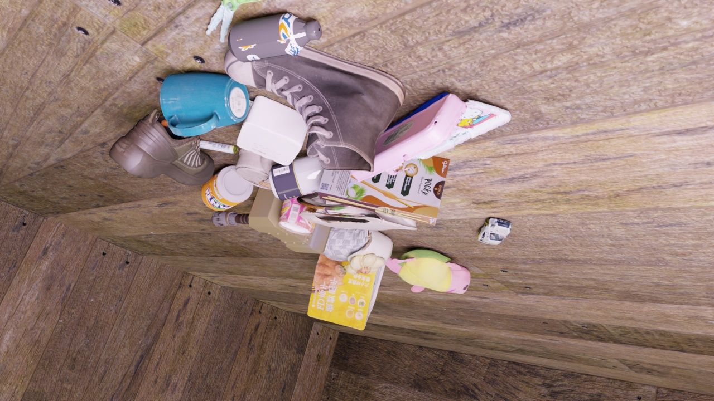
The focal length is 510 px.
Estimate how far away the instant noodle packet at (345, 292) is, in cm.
132.3
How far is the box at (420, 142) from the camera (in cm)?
67.7
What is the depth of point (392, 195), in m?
0.787
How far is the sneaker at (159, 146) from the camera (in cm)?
89.1
